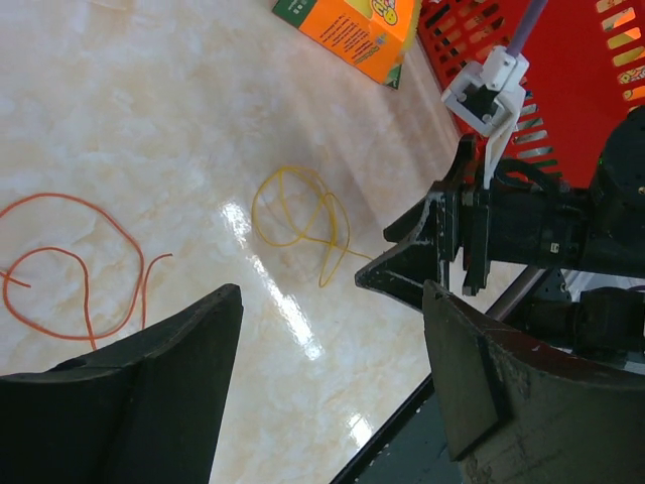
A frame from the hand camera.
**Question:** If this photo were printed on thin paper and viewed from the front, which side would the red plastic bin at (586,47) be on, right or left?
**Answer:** right

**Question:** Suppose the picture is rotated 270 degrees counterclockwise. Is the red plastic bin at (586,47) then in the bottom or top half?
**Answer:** bottom

